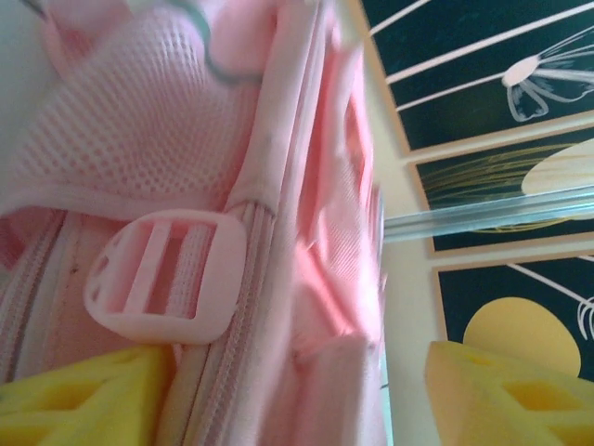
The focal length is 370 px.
In this picture, how far from the camera is point column 142, row 268, in inches? 3.3 inches
What is the Euclidean distance between the metal frame bar at column 501, row 214 and the pink strap buckle at column 168, row 280, in inches? 30.3 inches
point column 205, row 400 further than 6 inches from cam
True or false? false
How far away does the pink strap buckle at column 168, row 280 sit from the point where this was shot, in inches? 3.4 inches
